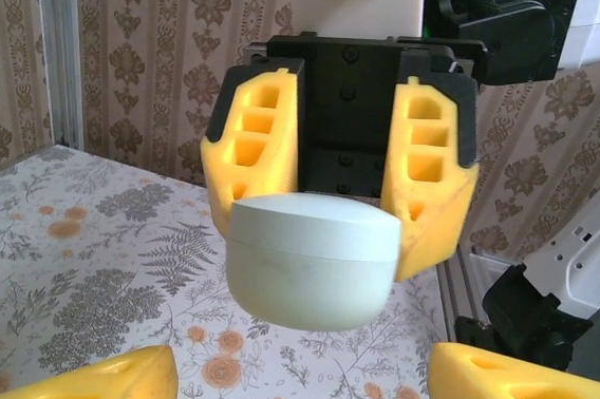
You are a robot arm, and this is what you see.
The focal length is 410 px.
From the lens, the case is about eight centimetres away.
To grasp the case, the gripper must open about four centimetres.
